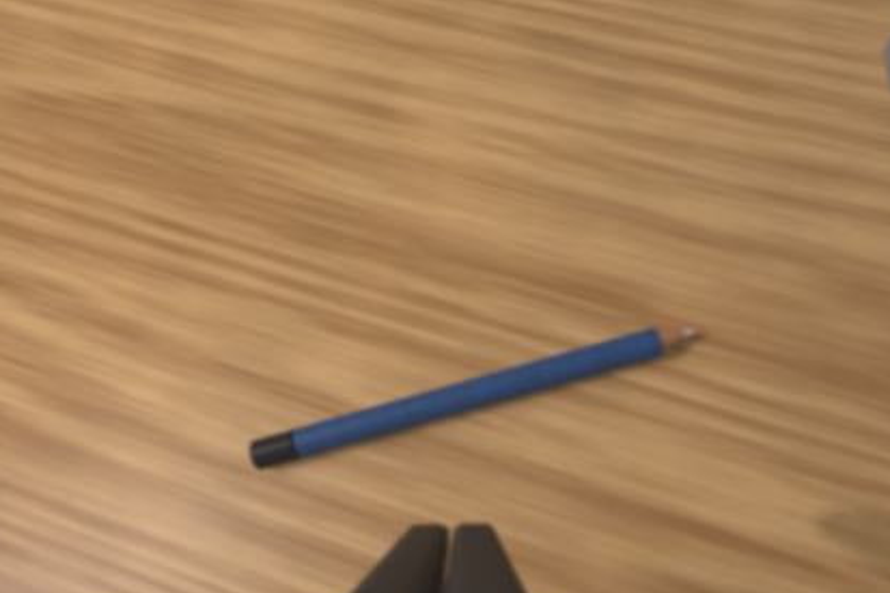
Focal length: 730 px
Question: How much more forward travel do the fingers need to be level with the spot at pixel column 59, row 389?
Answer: about 0.120 metres

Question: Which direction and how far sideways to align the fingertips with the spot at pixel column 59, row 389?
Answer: left by 0.144 metres

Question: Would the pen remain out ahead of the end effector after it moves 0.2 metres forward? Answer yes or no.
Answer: no

